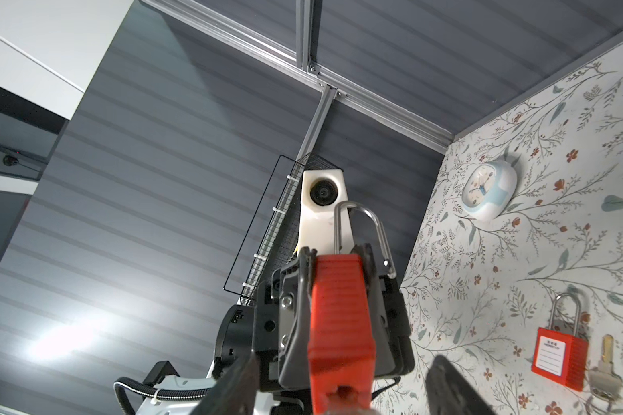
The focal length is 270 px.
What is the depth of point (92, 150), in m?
0.668
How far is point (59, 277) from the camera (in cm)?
64.6
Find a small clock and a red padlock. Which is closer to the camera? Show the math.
Small clock: at (491, 184), depth ≈ 45.2 cm
Red padlock: at (561, 349), depth ≈ 26.7 cm
Comparison: 26.7 < 45.2
Closer to the camera: red padlock
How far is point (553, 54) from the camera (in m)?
0.458
